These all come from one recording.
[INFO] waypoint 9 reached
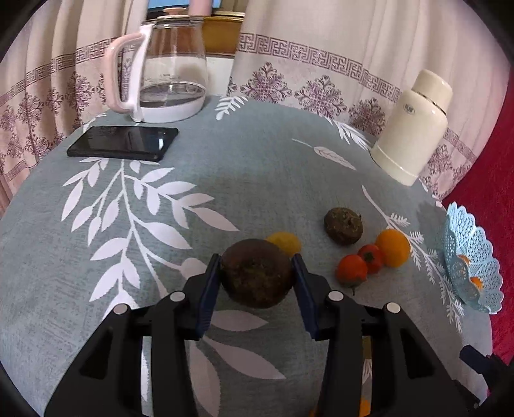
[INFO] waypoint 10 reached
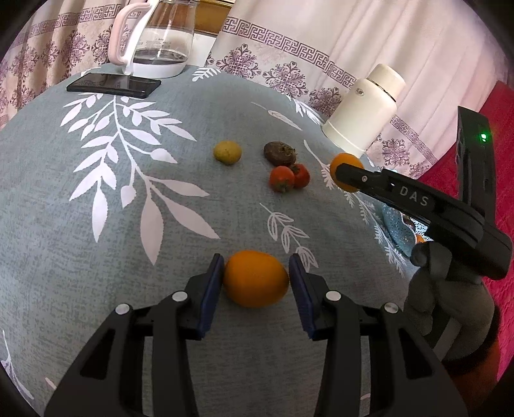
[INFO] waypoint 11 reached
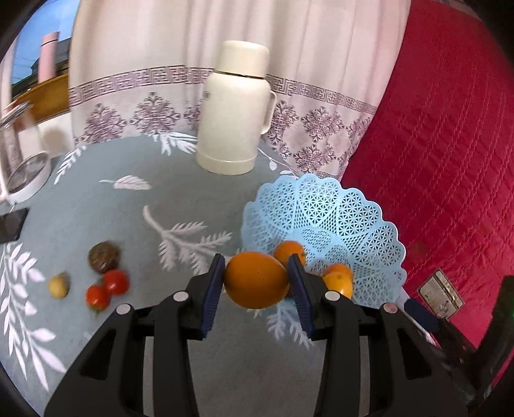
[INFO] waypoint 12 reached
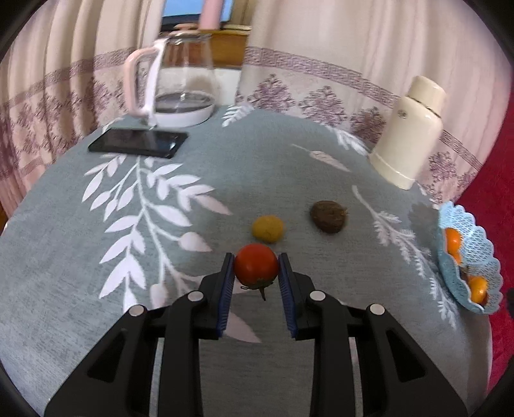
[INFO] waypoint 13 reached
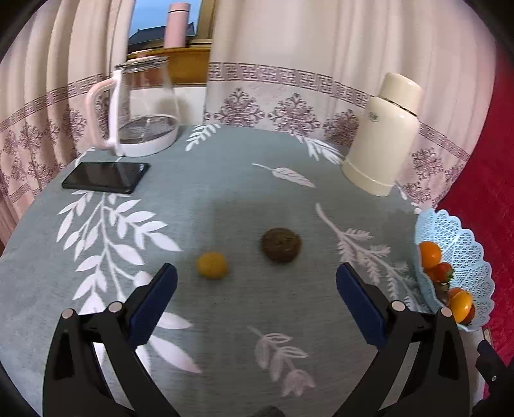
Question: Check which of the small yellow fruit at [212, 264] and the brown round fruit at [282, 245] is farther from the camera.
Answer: Comparing the brown round fruit at [282, 245] and the small yellow fruit at [212, 264], the more distant object is the brown round fruit.

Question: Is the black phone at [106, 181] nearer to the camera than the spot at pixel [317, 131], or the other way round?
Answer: The nearer to the camera, of the spot at pixel [317, 131] and the black phone at [106, 181], is the black phone at [106, 181].

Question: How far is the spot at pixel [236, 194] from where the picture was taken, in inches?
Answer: In camera coordinates, the spot at pixel [236, 194] has a depth of 10.7 inches.

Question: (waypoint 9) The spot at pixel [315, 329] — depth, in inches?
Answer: Looking through the camera, the spot at pixel [315, 329] is about 2.5 inches away.

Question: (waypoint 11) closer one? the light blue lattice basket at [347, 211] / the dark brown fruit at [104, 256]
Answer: Out of the light blue lattice basket at [347, 211] and the dark brown fruit at [104, 256], closest to the camera is the dark brown fruit.

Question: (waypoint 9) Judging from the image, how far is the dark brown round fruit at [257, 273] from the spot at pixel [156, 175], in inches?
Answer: The distance from the dark brown round fruit at [257, 273] to the spot at pixel [156, 175] is 6.2 inches.

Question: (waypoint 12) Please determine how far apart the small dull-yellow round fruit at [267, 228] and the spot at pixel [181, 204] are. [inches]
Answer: The estimated distance from the spot at pixel [181, 204] to the small dull-yellow round fruit at [267, 228] is 3.6 inches.

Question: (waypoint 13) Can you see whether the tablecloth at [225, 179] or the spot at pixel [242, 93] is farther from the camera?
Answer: For the tablecloth at [225, 179] versus the spot at pixel [242, 93], the deeper object is the spot at pixel [242, 93].

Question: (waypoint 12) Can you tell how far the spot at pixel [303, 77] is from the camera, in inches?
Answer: From where the picture was taken, the spot at pixel [303, 77] is about 17.4 inches away.

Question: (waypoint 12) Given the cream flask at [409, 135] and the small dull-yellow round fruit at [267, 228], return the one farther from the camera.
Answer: Between the cream flask at [409, 135] and the small dull-yellow round fruit at [267, 228], the more distant from the lens is the cream flask.

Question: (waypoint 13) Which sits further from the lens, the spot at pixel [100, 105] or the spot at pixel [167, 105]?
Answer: Between the spot at pixel [167, 105] and the spot at pixel [100, 105], the object deeper in the scene is the spot at pixel [167, 105].

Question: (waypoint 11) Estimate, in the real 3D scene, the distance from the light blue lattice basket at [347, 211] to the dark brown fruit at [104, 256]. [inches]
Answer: Going straight from the light blue lattice basket at [347, 211] to the dark brown fruit at [104, 256] covers 13.3 inches.

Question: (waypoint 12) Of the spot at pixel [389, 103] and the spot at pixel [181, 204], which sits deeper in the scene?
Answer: Of the pair the spot at pixel [389, 103] and the spot at pixel [181, 204], the one farther out is the spot at pixel [389, 103].

